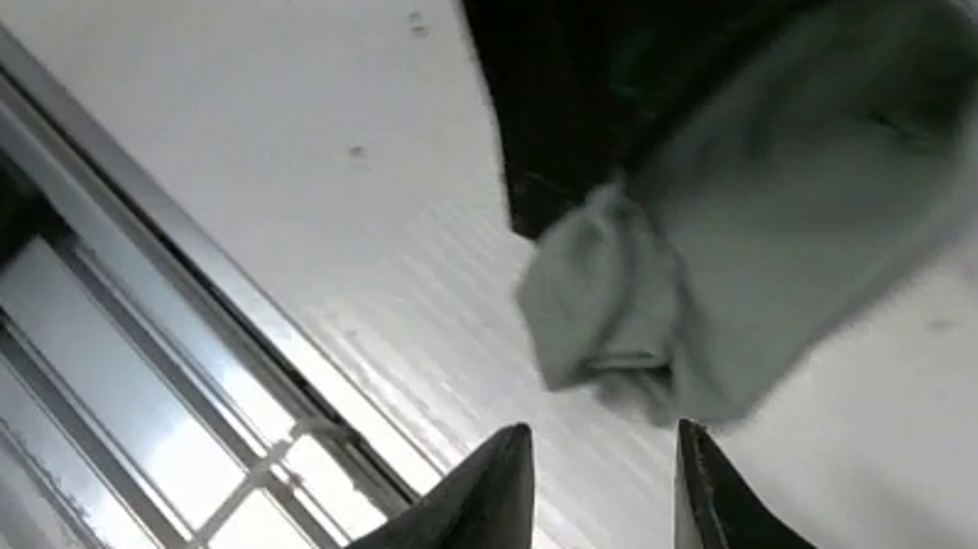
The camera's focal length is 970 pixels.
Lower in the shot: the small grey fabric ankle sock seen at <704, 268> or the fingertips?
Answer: the fingertips
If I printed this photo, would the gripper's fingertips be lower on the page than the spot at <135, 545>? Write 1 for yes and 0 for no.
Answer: 0
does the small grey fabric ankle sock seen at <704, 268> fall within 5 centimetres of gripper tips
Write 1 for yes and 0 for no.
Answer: 0
